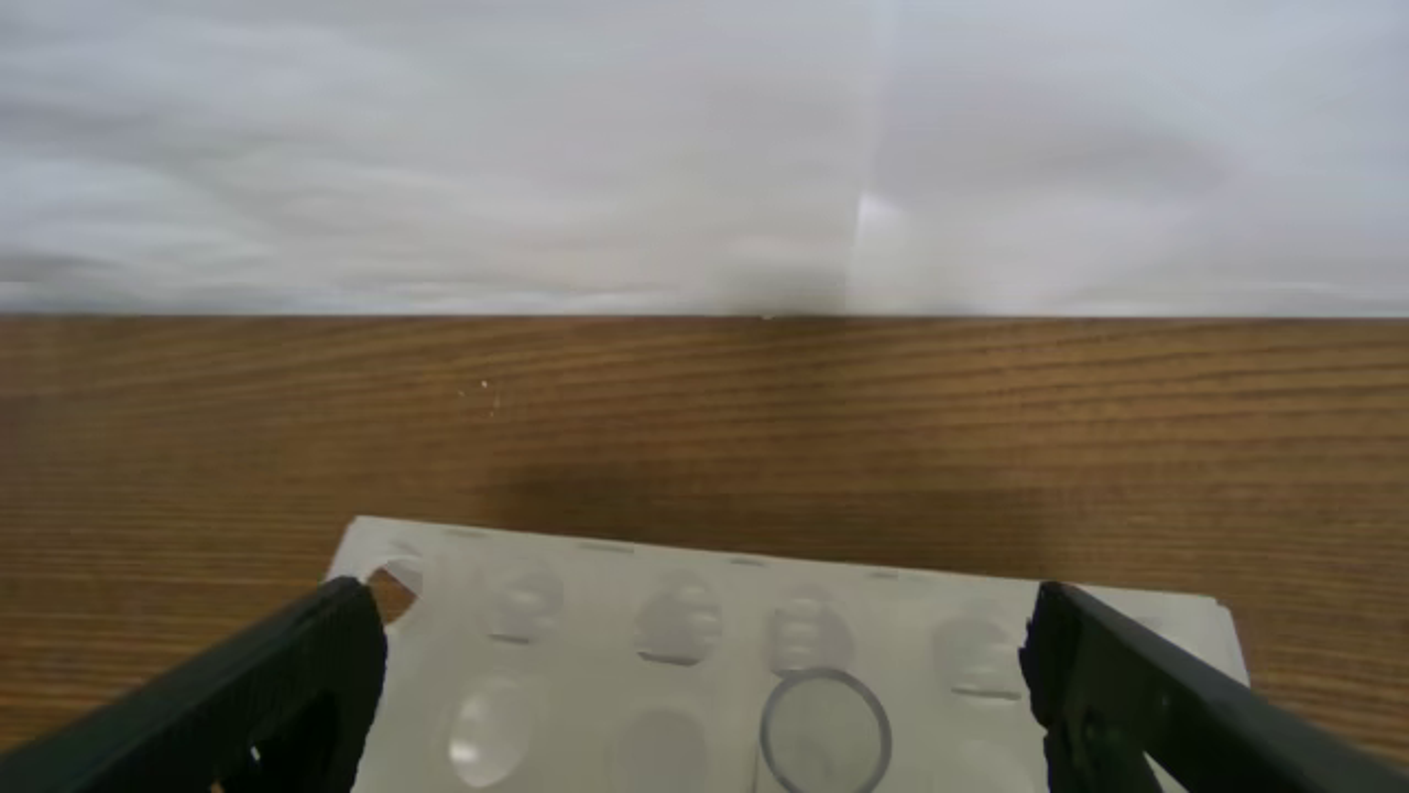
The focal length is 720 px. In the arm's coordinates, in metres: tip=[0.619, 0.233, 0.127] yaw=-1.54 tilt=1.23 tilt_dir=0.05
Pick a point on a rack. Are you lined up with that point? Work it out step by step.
Rack: at (659, 639)
Where the gripper would land if lowered straight down: (732, 697)
Gap right in the picture ≈ -0.015 m
Gap up in the picture ≈ 0.010 m
Picture right, in the arm's axes = (cos(yaw), sin(yaw)) = (cos(-1.54), sin(-1.54)) = (0.031, -1.000)
Picture up, in the arm's axes = (-sin(yaw), cos(yaw)) = (1.000, 0.031)
Move = gap right × picture right + gap up × picture up = -0.015 × (0.031, -1.000) + 0.010 × (1.000, 0.031) = (0.010, 0.015) m
Target = tip + move = (0.619, 0.233) + (0.010, 0.015) = (0.629, 0.248) m
Distance to move = √(0.010² + 0.015²) = 0.018 m
Lined up (within 0.02 m)? 0.018 < 0.02, so yes
